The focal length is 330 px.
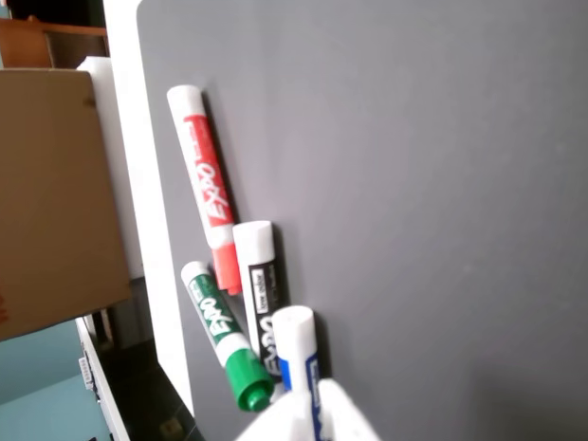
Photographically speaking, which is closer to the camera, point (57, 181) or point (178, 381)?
point (178, 381)

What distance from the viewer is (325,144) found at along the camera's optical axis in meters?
0.128

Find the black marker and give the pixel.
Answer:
[259, 279]

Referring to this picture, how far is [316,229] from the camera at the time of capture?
14.2cm

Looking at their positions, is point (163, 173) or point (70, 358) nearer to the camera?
point (163, 173)

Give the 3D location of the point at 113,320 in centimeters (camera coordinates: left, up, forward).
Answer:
(152.5, -84.2, 276.8)

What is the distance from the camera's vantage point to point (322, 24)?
0.390ft

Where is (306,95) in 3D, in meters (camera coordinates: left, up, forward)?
(-0.005, 0.049, 0.131)

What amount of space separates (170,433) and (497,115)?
3.161 metres

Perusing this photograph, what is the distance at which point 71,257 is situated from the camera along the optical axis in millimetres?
611

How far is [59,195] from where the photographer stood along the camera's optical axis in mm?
582

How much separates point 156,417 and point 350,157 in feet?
10.774

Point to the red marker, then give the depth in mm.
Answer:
(206,180), 192 mm

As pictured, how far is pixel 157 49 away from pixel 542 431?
297 mm

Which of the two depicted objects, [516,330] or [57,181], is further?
[57,181]

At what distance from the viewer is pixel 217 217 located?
19.1cm

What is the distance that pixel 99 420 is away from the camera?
2.694 m

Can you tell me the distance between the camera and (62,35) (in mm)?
1787

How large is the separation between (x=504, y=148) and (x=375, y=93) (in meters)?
0.043
